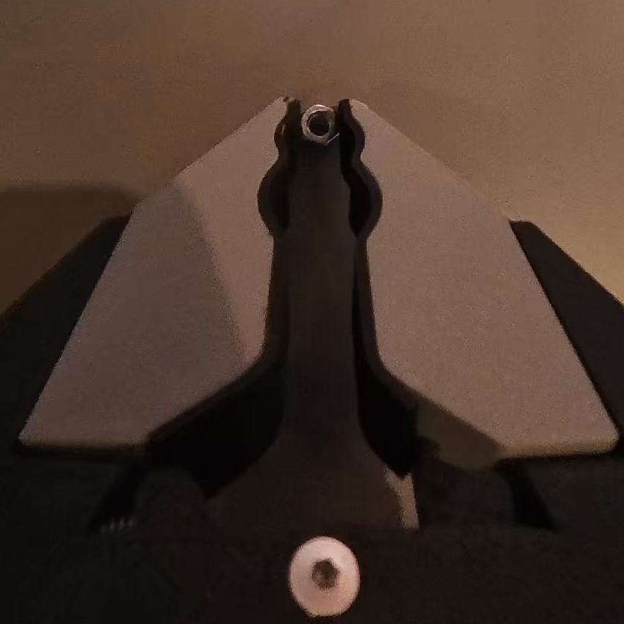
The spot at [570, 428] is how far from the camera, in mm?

About 70 millimetres.

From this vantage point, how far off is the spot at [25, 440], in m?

0.070 metres from the camera.

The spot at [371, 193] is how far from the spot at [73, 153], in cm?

Looks like 9.3 centimetres.

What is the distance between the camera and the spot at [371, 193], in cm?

It's roughly 10.0 centimetres from the lens.

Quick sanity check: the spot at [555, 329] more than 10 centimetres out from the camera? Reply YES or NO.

NO

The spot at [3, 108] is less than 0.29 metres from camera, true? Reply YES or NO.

YES

